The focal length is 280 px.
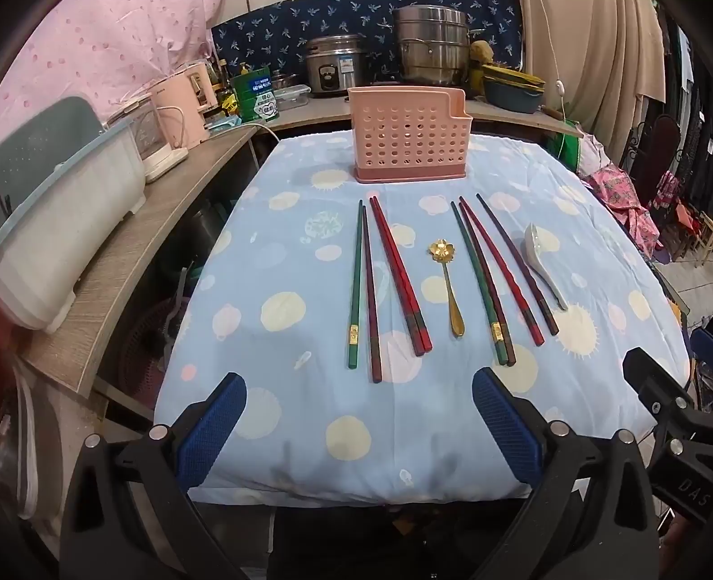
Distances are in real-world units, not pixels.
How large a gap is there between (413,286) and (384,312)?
42 mm

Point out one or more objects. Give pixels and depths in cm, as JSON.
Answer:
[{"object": "gold spoon", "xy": [449, 287], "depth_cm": 26.9}, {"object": "chopsticks", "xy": [397, 278], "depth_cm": 27.7}, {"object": "desk", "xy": [311, 449], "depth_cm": 18.2}, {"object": "white ceramic spoon", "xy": [533, 249], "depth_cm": 26.9}, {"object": "empty pink holder", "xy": [410, 138], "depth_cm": 35.3}]

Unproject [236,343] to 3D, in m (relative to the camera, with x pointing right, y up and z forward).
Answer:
(-0.116, -0.052, 0.247)

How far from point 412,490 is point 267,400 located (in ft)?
0.448

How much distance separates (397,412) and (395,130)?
1.157 feet

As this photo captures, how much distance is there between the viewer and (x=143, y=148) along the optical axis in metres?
0.574

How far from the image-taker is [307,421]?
0.645 feet

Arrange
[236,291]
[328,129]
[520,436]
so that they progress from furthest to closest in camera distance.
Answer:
[328,129], [236,291], [520,436]

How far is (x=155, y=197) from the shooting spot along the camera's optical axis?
42.0 cm

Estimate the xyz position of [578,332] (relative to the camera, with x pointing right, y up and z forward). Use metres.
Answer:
(0.228, -0.044, 0.215)

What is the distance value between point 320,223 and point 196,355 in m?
0.220

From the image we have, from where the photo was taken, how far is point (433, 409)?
19.4 centimetres

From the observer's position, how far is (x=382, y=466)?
0.171 meters

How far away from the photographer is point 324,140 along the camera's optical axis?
0.558 metres

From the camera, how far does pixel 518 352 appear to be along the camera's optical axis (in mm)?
214

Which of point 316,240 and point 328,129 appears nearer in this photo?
point 316,240

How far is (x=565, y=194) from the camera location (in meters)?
0.373

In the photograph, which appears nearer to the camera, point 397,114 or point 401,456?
point 401,456
